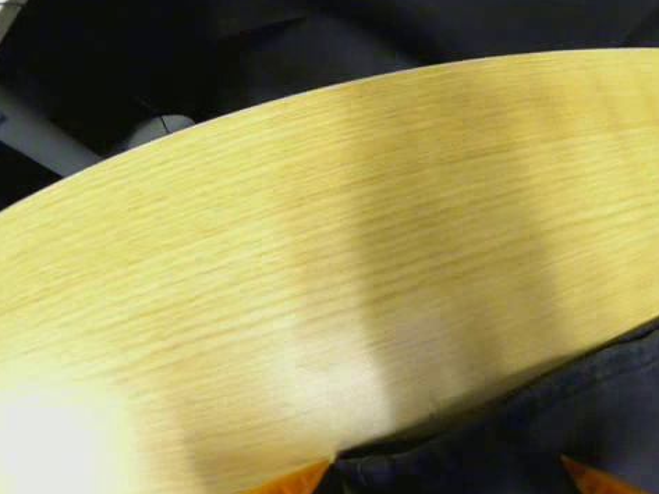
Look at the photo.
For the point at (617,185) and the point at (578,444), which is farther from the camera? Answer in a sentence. That's the point at (617,185).
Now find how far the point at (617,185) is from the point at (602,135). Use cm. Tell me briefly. About 2.5 cm apart.
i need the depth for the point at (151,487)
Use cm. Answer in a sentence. It's about 13.5 cm away.
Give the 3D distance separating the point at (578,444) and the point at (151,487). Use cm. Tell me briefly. 15.9 cm or so.
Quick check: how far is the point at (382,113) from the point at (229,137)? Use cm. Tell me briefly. 5.5 cm or so.
